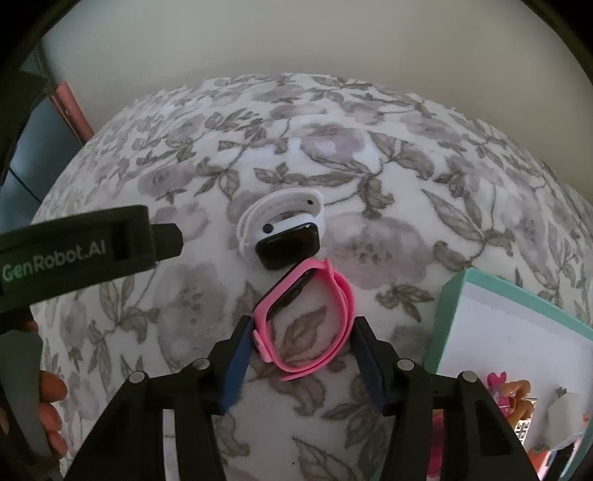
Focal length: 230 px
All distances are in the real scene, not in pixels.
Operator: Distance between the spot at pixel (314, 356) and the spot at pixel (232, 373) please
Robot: 2.1 in
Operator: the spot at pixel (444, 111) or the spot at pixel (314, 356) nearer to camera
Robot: The spot at pixel (314, 356)
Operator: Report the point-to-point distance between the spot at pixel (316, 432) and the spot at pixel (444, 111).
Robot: 14.3 in
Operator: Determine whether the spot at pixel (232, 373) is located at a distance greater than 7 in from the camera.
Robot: No
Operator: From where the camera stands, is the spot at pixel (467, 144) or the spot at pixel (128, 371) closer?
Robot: The spot at pixel (128, 371)
